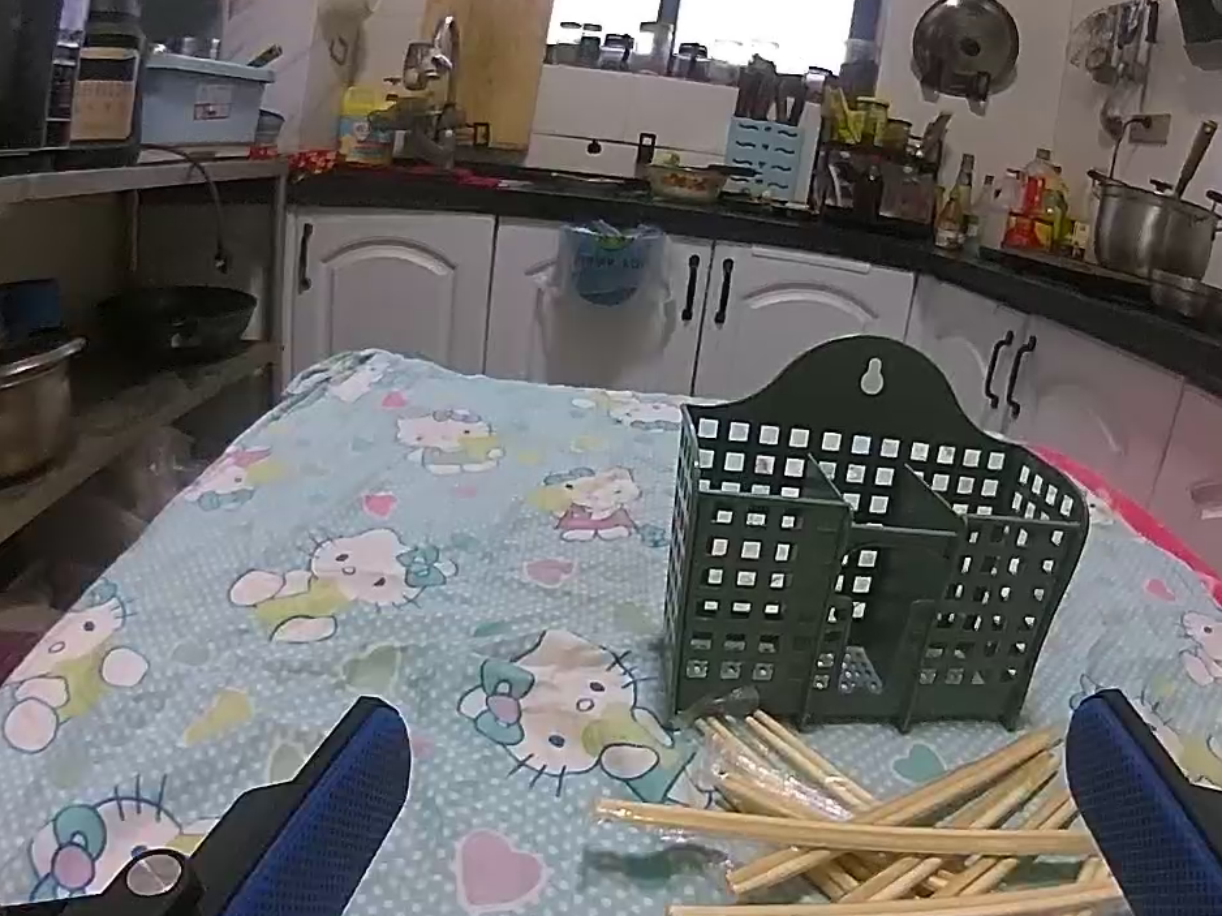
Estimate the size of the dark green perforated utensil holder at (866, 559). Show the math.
True span: about 17.4 cm
Opposite edges: (864, 719), (895, 340)
Apparent span = sqrt((895 - 864)^2 + (719 - 340)^2) = 380 px
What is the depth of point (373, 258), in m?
1.358
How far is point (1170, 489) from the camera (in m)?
0.786
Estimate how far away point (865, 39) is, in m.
1.876
